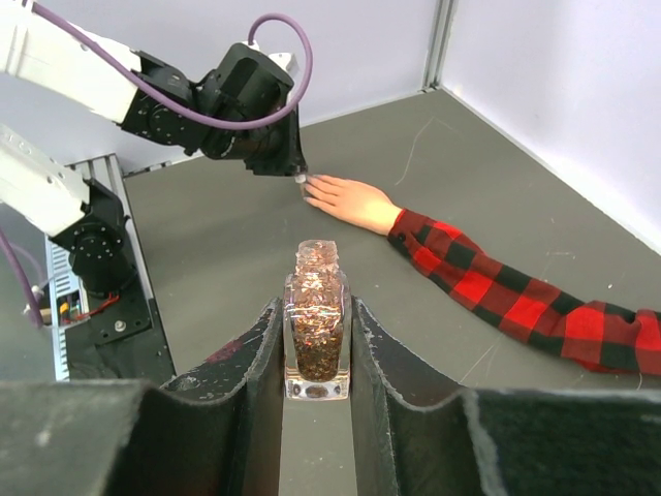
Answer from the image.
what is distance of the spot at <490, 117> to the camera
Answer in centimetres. 85.9 cm
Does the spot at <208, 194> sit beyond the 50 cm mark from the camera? yes
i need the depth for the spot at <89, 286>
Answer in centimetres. 52.7 cm
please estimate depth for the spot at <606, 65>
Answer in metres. 0.622 m
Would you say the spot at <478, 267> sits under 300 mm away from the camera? no
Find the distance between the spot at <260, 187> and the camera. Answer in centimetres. 70.5 cm
